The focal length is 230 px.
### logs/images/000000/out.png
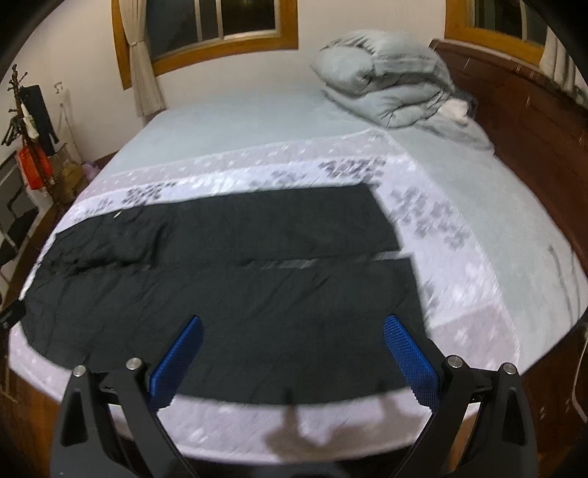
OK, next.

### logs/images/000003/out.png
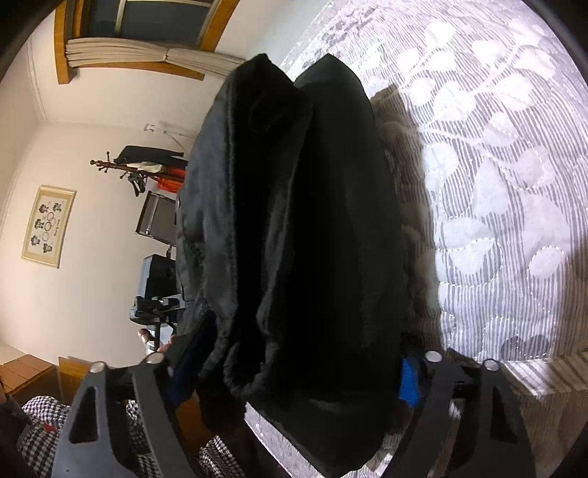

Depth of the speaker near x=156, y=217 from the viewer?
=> Around 156.4 centimetres
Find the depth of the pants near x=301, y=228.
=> Around 8.9 centimetres
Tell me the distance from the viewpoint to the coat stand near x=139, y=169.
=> Around 171.5 centimetres
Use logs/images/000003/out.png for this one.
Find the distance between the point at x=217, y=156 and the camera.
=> Around 8.2 centimetres
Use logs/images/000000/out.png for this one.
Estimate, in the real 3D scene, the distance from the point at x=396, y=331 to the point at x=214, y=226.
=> Around 38.1 centimetres
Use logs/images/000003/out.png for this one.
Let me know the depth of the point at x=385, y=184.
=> Around 8.6 centimetres
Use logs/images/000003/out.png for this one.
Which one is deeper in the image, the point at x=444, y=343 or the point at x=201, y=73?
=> The point at x=201, y=73
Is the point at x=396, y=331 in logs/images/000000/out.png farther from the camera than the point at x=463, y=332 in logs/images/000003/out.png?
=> Yep
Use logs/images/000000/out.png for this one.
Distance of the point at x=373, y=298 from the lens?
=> Around 30.4 centimetres
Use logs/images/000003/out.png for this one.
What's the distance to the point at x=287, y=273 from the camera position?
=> Around 8.0 centimetres
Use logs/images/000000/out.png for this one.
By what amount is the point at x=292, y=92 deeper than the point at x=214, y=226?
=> Around 83.8 centimetres
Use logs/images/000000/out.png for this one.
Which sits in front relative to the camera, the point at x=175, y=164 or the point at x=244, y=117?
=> The point at x=175, y=164
